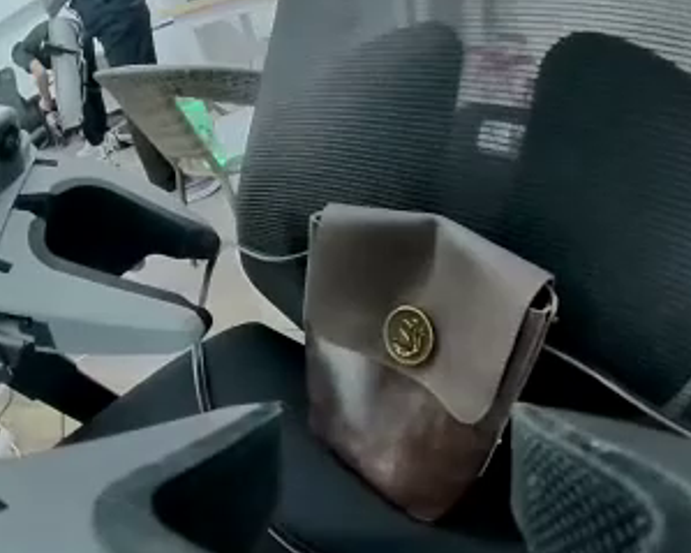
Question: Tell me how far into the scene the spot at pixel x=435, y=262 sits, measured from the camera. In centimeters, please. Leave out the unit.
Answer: 18.8

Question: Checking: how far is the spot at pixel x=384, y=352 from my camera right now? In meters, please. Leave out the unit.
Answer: 0.221

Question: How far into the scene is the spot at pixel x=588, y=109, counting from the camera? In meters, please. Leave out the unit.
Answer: 0.145

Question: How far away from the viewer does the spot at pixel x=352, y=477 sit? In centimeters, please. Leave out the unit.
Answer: 26.2

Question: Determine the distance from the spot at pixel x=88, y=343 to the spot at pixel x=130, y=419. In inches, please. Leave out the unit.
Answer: 8.8

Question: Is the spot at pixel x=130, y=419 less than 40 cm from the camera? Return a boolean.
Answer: true

